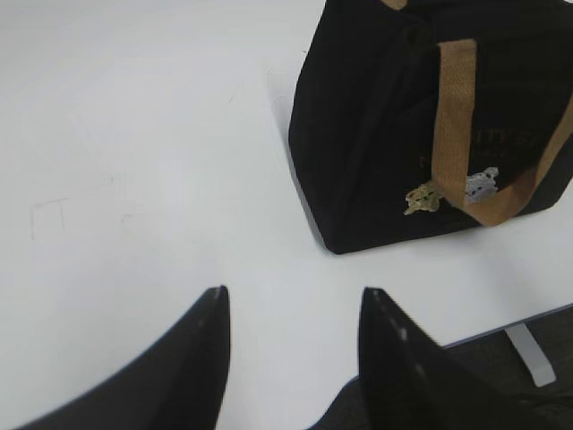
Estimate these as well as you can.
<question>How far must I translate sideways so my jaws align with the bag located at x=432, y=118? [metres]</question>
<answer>About 0.098 metres to the right, I think.</answer>
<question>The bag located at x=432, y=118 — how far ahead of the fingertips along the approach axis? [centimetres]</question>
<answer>It's 20.7 centimetres.</answer>
